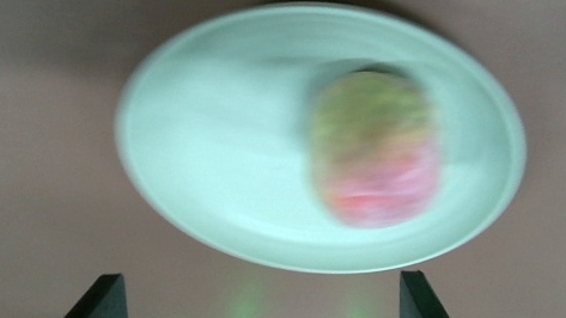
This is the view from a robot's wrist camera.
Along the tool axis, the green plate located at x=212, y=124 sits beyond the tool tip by 11.6 cm.
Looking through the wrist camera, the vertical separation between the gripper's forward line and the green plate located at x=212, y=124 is 3.9 cm up.
